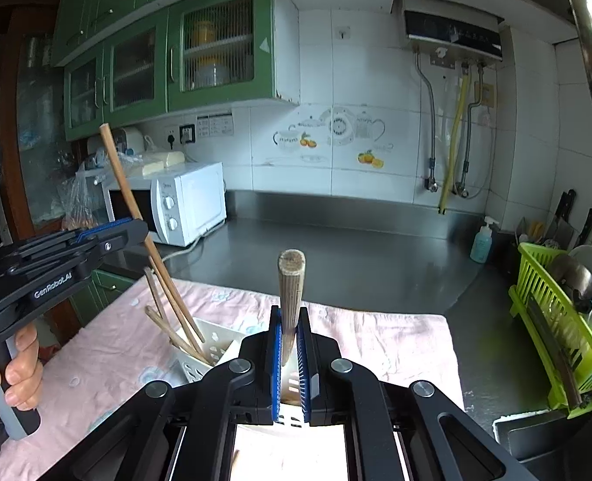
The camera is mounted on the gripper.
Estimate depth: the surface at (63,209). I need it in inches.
Around 39.3 in.
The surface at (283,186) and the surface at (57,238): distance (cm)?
About 97.0 cm apart.
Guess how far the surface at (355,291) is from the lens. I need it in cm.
It's 66.1 cm away.
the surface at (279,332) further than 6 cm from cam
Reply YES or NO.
YES
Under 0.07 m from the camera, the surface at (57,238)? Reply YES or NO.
NO
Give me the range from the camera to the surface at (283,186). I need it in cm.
Depth: 108.3 cm.
